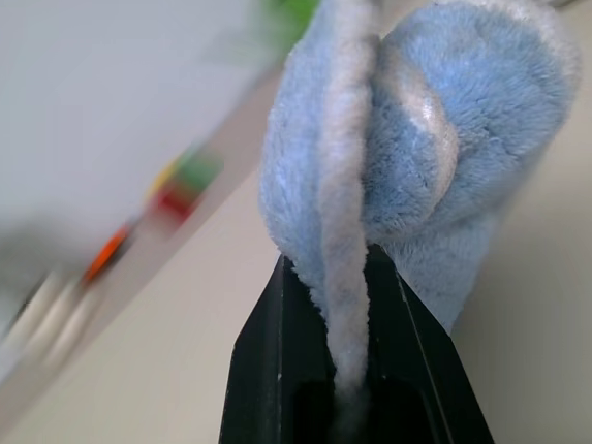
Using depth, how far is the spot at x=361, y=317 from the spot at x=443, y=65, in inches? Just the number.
2.5
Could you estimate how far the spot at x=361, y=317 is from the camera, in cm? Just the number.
6.2
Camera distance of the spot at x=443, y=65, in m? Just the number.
0.094
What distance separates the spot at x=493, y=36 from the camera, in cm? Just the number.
9.4
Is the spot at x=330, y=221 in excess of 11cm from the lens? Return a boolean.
false
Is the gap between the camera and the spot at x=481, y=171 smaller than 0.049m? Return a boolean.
false
